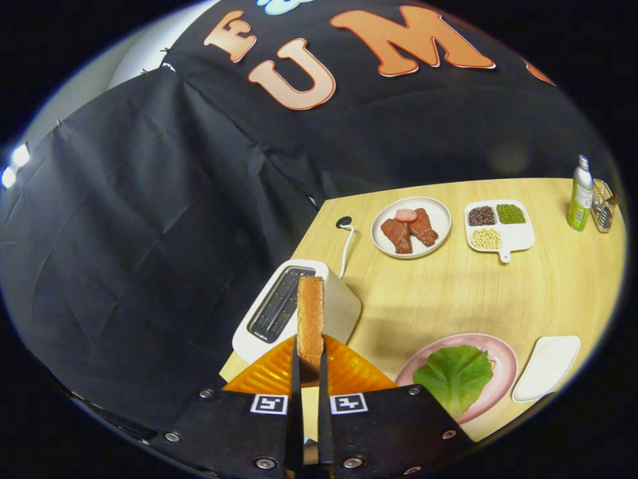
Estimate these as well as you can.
### Pick the farther one: the leafy greens seen at (454, 376) or the spot at (428, 307).
the spot at (428, 307)

### Camera-to-white toaster seen at (339, 307) range?
337 mm

### 100 mm: is the wooden bench seen at (477, 293) farther than that from the camera? (yes/no)
yes

